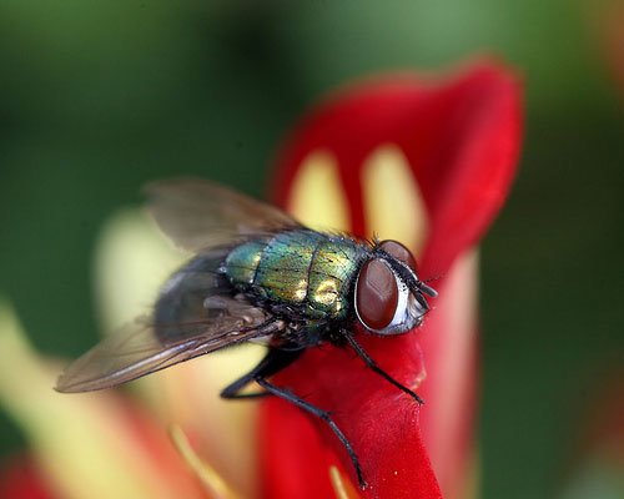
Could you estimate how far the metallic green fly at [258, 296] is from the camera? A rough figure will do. About 5 cm.
